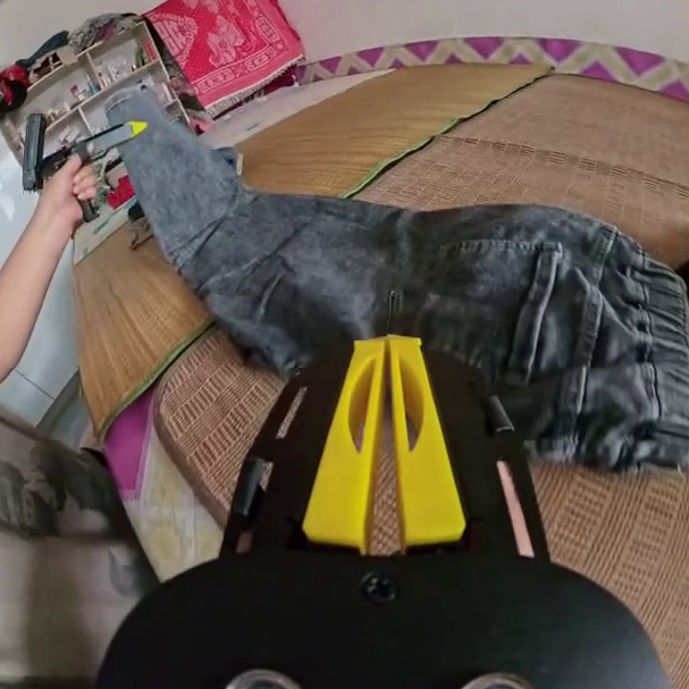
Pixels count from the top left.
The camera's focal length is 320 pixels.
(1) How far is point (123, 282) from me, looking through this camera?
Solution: 0.755 metres
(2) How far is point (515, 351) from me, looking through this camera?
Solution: 0.259 metres
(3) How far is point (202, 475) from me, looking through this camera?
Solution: 0.350 metres
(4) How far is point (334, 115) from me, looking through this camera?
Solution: 1.110 metres
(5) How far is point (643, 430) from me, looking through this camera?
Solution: 0.173 metres
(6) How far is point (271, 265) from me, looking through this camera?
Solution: 0.493 metres
